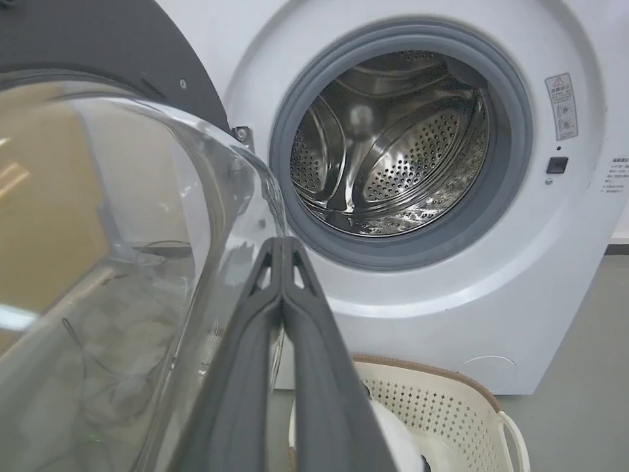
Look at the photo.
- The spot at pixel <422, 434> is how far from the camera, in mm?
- 600 mm or so.
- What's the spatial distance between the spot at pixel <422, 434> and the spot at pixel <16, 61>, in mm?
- I'd say 730 mm.
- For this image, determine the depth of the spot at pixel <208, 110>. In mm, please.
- It's about 303 mm away.
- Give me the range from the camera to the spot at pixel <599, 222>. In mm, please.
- It's about 449 mm away.
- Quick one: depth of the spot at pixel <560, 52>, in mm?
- Around 363 mm.
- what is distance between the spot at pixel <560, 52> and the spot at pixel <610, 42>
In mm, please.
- 47 mm
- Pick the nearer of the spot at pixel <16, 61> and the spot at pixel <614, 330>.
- The spot at pixel <16, 61>, by the look of it.
